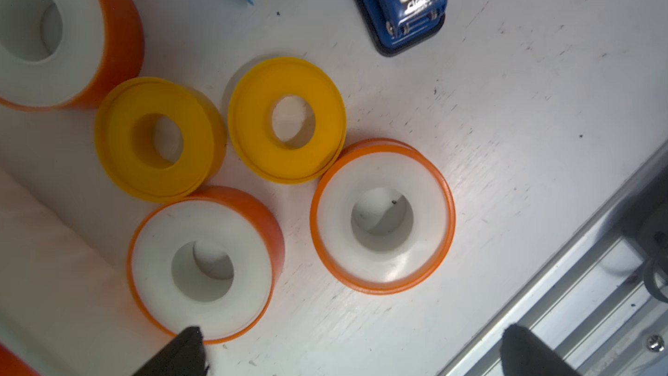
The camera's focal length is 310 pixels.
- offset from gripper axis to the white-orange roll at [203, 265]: left: 8.9 centimeters and down: 3.8 centimeters
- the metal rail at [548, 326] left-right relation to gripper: right
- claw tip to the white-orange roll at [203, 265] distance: 12.0 centimeters
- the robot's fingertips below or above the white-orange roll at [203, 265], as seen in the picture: below
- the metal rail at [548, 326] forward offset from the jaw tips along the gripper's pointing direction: 6.4 centimeters
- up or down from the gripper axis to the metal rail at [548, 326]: down
